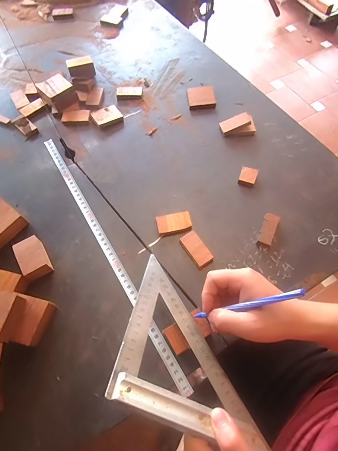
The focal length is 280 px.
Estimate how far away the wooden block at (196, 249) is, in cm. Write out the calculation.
Opposite edges: (185, 234), (207, 264)
Real size ≈ 5.8 cm
Size in pixels = √((207 − 185)² + (264 − 234)²) = 37 px
Depth = focal length × real size / size in pixels = 280 × 5.8 / 37 = 43.9 cm
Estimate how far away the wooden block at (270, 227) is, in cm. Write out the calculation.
Opposite edges: (273, 214), (263, 244)
Real size ≈ 5.0 cm
Size in pixels = √((273 − 263)² + (244 − 214)²) = 32 px
Depth = focal length × real size / size in pixels = 280 × 5.0 / 32 = 43.8 cm
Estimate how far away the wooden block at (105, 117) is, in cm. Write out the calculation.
Opposite edges: (93, 121), (120, 111)
Real size ≈ 5.7 cm
Size in pixels = √((120 − 93)² + (121 − 111)²) = 29 px
Depth = focal length × real size / size in pixels = 280 × 5.7 / 29 = 55.0 cm
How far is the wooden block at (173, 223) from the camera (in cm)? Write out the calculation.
Opposite edges: (157, 226), (191, 220)
Real size ≈ 5.6 cm
Size in pixels = √((191 − 157)² + (226 − 220)²) = 35 px
Depth = focal length × real size / size in pixels = 280 × 5.6 / 35 = 44.8 cm
